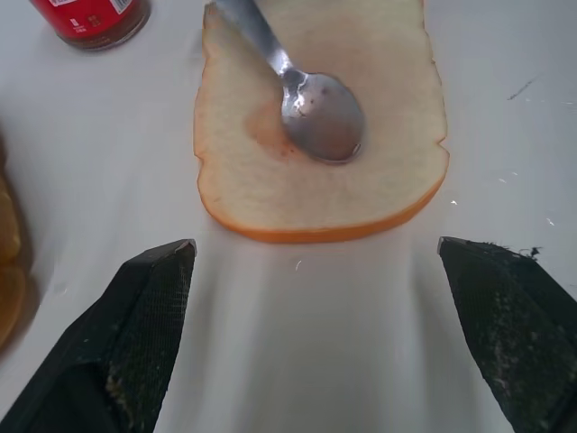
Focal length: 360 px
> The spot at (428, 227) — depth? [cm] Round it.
13 centimeters
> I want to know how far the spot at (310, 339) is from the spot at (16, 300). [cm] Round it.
11 centimeters
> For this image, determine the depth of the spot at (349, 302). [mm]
129 millimeters
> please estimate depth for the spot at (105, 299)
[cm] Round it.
7 centimeters
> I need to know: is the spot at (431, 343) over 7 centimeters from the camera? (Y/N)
Y
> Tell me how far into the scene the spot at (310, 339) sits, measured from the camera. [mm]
126 millimeters
